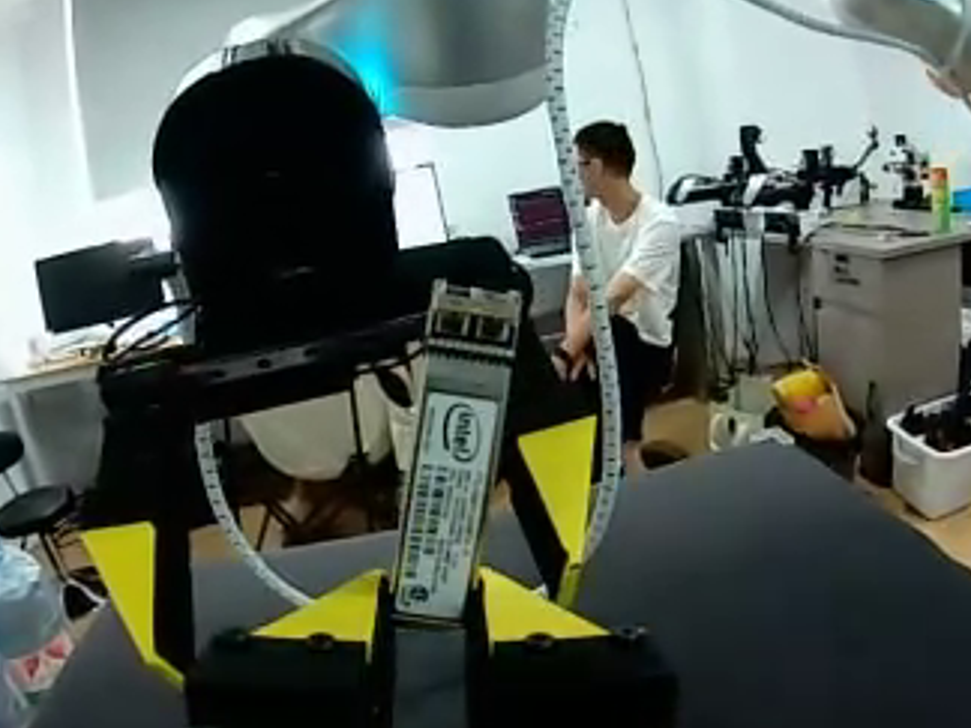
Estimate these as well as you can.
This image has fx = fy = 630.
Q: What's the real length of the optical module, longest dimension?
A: around 5.9cm
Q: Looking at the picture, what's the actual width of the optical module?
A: around 1.4cm
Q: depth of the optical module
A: around 10.0cm
